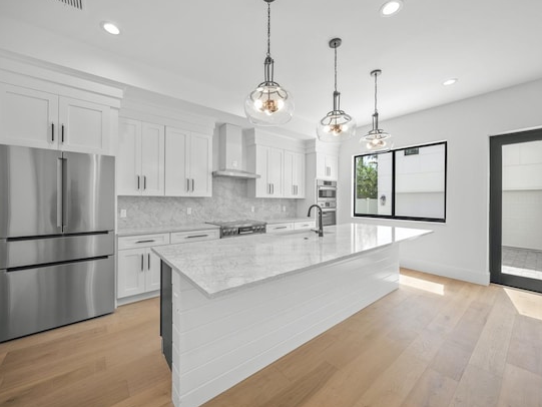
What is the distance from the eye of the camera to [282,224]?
445 centimetres

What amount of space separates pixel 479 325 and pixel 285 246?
2.29 m

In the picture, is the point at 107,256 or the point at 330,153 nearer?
the point at 107,256

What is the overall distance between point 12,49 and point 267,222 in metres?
3.64

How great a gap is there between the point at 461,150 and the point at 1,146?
228 inches

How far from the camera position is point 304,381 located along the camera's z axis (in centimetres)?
173

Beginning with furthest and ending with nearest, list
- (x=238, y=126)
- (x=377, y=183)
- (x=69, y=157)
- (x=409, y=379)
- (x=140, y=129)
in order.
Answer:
(x=377, y=183), (x=238, y=126), (x=140, y=129), (x=69, y=157), (x=409, y=379)

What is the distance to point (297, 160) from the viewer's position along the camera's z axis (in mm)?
5174

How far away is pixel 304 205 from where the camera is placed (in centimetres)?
539

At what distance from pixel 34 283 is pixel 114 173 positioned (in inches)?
49.8

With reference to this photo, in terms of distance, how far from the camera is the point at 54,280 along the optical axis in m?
2.29

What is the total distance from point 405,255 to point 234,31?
456 cm

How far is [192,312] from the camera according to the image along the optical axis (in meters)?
1.40

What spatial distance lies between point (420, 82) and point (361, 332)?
3.27m

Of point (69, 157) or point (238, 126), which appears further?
point (238, 126)

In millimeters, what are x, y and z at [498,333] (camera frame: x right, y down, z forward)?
(2201, 1259, 2439)

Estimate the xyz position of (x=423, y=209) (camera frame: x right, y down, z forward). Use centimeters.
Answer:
(283, 10, 461)

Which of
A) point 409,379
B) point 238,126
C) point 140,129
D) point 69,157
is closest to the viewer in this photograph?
point 409,379

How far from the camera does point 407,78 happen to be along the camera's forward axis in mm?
3233

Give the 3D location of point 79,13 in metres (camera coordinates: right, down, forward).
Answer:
(-1.70, -1.68, 2.04)

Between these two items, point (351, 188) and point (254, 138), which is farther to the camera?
point (351, 188)

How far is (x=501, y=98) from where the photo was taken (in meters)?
3.60

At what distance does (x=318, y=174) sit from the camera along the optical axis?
5.16 meters
